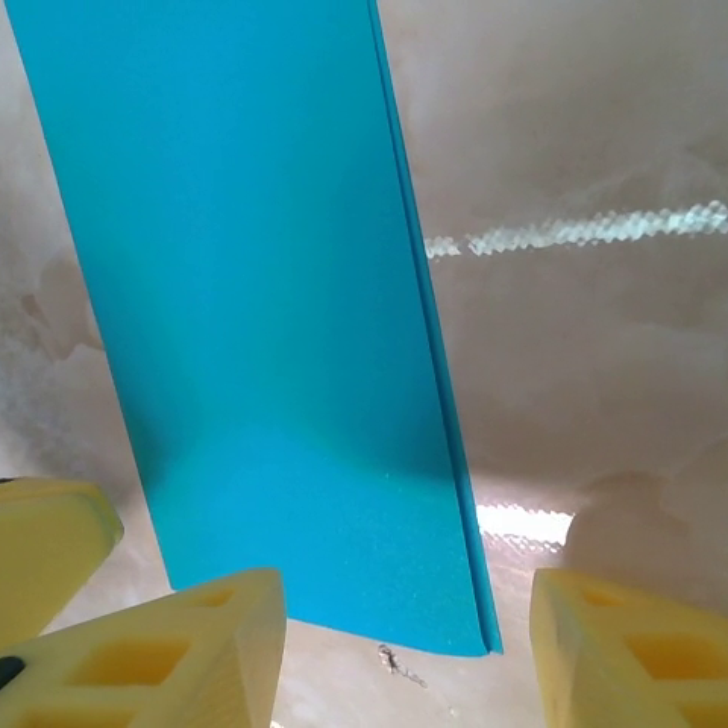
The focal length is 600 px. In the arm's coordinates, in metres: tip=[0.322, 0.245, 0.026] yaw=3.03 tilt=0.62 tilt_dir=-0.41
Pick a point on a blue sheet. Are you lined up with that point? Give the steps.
Blue sheet: at (225, 137)
Where the gripper would land if lowered straight down: (463, 544)
Gap right in the image: about -0.051 m
Gap up in the image: about 0.072 m
Image right, in the arm's axes = (cos(yaw), sin(yaw)) = (cos(3.03), sin(3.03)) = (-0.994, 0.111)
Image up, in the arm's axes = (-sin(yaw), cos(yaw)) = (-0.111, -0.994)
Move = gap right * image right + gap up * image up = -0.051 * (-0.994, 0.111) + 0.072 * (-0.111, -0.994) = (0.043, -0.077) m
Target = tip + move = (0.322, 0.245) + (0.043, -0.077) = (0.365, 0.168) m
Distance to move = sqrt(0.043^2 + (-0.077)^2) = 0.088 m
Lined up (within 0.02 m)? 0.088 >= 0.02, so no
